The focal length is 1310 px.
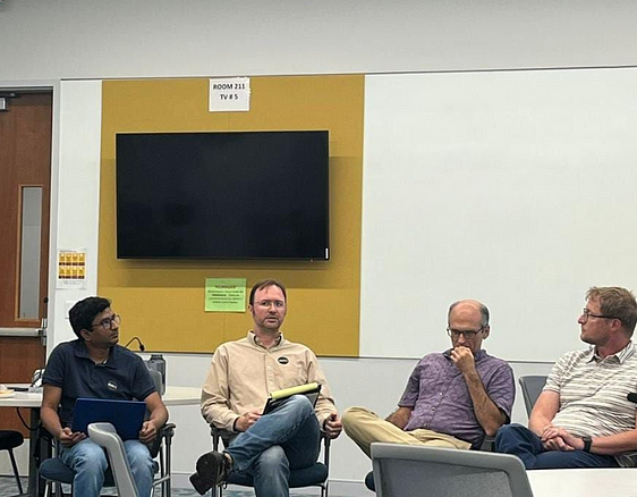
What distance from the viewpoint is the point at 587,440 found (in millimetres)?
4932

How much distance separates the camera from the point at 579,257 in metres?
7.76

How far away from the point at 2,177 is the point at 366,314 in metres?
2.76

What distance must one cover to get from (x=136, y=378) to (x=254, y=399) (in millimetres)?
547

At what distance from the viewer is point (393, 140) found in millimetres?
8100

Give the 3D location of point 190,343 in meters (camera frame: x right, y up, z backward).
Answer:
(-0.81, -0.60, -8.42)

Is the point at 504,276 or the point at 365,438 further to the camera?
the point at 504,276

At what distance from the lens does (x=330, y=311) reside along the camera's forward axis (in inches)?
322

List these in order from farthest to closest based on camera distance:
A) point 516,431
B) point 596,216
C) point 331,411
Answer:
point 596,216 > point 331,411 > point 516,431

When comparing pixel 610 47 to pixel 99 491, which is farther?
pixel 610 47

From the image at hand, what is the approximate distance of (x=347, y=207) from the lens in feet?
26.8

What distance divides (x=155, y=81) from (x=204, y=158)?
0.66 metres

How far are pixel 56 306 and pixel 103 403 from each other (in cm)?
332

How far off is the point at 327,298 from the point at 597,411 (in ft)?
10.8

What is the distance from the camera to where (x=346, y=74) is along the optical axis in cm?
820

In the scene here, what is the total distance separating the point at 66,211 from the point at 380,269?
2.15 m

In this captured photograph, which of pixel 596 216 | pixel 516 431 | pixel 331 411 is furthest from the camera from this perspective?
pixel 596 216

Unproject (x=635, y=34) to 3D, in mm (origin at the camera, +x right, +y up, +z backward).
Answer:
(1891, 1275, -7710)

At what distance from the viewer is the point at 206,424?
8461mm

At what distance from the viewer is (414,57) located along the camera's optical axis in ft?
26.5

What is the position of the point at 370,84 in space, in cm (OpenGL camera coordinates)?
(32, 103, -816)

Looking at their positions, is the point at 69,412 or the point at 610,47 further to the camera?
the point at 610,47

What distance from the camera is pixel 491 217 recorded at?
7926 mm
